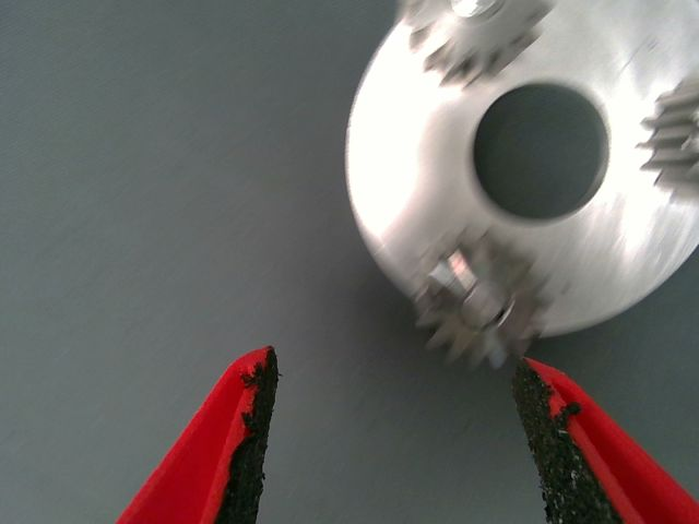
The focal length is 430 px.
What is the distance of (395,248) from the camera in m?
0.154

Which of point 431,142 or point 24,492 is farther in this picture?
point 24,492

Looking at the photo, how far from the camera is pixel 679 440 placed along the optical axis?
6.73 inches

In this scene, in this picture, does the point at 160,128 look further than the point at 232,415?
Yes

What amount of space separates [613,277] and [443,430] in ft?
0.289

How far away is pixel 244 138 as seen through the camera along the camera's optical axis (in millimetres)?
151

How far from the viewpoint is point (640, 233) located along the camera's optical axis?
14.5 cm

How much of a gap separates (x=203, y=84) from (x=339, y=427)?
0.142 metres

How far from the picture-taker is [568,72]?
0.456 feet

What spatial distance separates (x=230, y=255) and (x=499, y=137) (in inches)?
4.21

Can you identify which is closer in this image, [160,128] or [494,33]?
[494,33]

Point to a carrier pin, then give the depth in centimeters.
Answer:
(450, 273), 15.1 centimeters

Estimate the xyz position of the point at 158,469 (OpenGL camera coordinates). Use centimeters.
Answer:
(-2.9, -3.0, -6.1)

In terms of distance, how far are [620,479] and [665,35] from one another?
13.8cm

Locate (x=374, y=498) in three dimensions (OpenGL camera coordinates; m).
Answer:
(0.008, -0.101, -0.184)

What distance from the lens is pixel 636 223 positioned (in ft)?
0.474

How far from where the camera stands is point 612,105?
5.49 inches

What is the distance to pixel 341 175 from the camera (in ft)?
0.498
